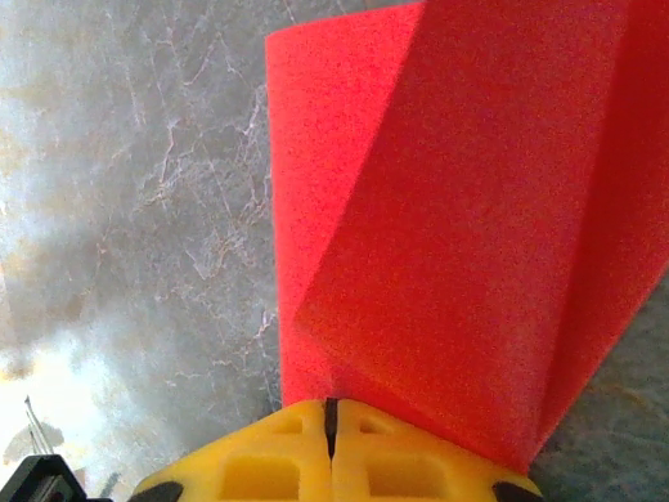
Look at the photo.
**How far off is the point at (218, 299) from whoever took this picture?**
13.3 centimetres

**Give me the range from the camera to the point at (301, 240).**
9.2 centimetres

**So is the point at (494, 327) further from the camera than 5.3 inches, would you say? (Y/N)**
N

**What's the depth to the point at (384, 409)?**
8.4 centimetres

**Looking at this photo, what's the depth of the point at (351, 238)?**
7.6 centimetres

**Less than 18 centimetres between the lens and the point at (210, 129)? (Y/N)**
Y

